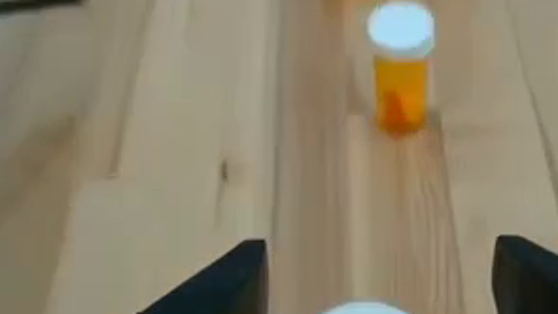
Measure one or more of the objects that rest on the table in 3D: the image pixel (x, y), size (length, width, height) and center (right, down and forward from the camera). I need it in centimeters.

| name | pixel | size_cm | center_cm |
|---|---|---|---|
| orange pill bottle | [401, 34] | [2.6, 2.1, 6.2] | [5.3, -3.5, 26.6] |

